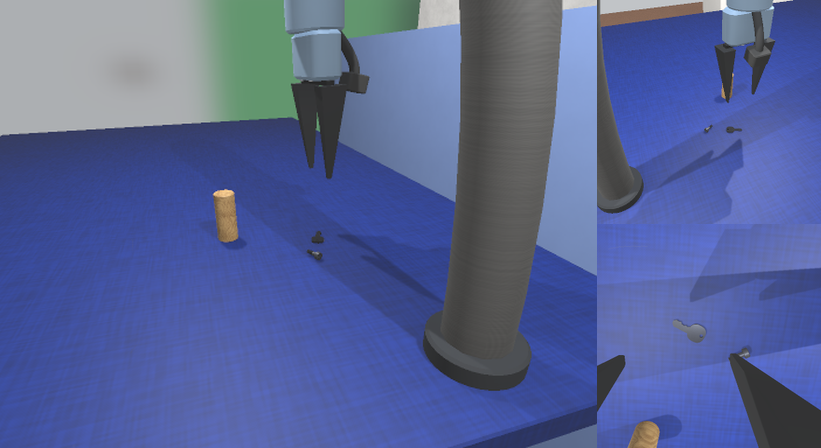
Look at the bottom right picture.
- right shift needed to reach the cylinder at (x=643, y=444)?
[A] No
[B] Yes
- [A] No
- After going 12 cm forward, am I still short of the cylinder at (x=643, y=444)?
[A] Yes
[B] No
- [B] No
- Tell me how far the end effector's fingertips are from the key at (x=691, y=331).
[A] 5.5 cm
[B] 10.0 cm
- [B] 10.0 cm
